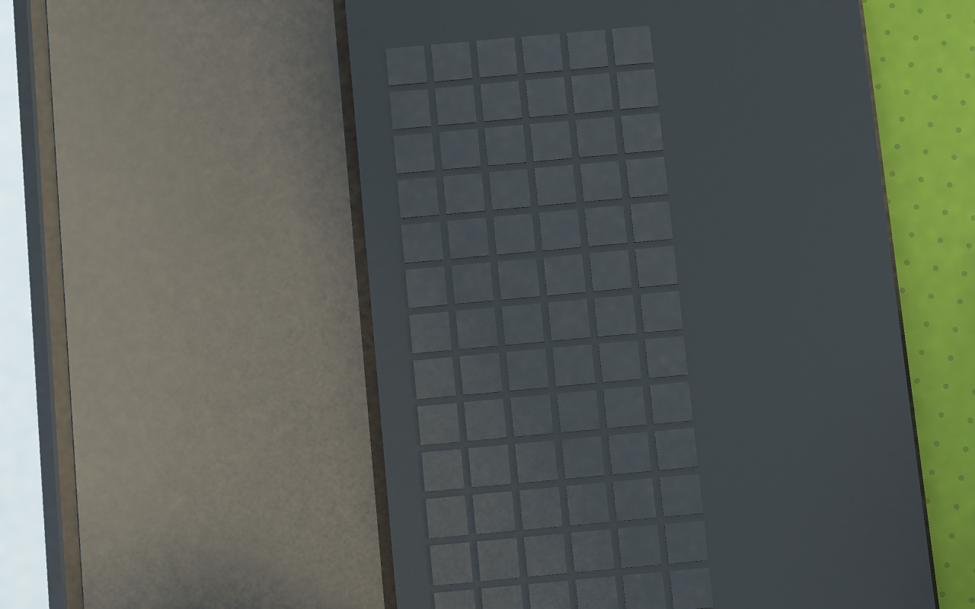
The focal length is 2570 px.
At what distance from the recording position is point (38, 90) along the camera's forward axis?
896mm

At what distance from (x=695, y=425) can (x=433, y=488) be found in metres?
0.110

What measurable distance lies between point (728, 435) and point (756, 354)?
3.5cm

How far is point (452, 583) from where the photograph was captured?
1030 mm

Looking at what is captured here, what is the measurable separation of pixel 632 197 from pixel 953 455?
16.9 centimetres

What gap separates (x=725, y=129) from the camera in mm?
1068

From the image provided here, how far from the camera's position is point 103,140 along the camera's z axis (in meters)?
0.921

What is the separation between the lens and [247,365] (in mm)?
971

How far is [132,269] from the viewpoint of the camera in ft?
3.025

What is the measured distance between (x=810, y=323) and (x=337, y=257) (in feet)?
0.640

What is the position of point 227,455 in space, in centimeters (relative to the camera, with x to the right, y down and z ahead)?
(-9.6, 5.6, 95.0)

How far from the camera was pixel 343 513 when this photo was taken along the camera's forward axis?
100.8 cm

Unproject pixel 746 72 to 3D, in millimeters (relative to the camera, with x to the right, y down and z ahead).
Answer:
(108, -97, 1073)

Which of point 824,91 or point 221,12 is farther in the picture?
point 824,91

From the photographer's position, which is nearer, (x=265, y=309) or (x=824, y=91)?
(x=265, y=309)

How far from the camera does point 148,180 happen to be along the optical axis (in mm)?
939
